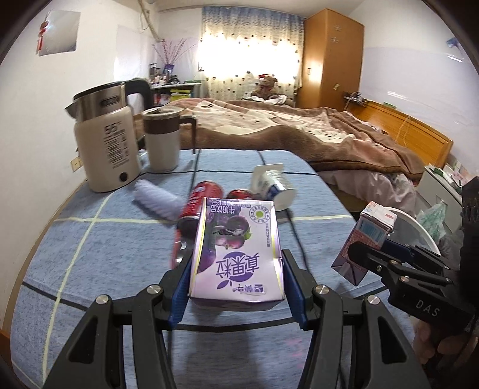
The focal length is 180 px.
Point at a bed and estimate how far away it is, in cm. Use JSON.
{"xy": [299, 134], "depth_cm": 66.4}
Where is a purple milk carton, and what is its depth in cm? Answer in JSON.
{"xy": [236, 254], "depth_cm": 10.2}
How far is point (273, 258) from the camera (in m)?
0.102
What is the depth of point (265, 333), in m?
0.150
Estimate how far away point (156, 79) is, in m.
1.886
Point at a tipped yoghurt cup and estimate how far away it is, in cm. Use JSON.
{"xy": [274, 186], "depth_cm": 27.7}
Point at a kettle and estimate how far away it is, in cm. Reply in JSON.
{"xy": [104, 149], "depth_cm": 27.3}
